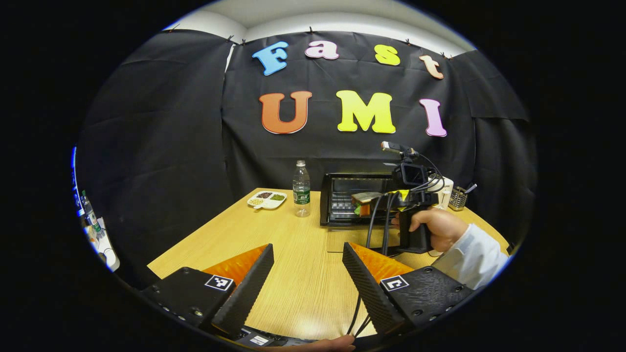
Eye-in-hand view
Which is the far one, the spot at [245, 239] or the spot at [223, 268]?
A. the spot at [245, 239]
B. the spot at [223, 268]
A
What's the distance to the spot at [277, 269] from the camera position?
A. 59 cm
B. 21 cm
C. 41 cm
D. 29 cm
D
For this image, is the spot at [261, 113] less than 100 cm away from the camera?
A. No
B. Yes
B
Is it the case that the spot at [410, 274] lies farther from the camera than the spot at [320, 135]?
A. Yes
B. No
B
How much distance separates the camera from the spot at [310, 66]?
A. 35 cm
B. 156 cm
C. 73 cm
C
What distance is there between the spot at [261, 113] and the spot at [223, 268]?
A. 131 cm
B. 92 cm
B
